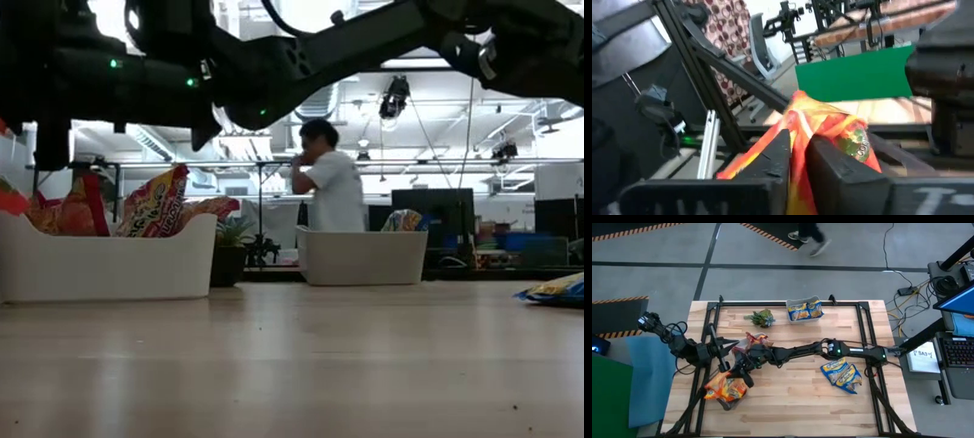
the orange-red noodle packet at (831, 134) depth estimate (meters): 0.095
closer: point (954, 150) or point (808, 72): point (954, 150)
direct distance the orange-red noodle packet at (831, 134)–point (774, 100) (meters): 0.202
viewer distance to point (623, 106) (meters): 1.621
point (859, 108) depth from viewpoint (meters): 0.411
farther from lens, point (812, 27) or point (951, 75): point (812, 27)
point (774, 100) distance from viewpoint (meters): 0.292
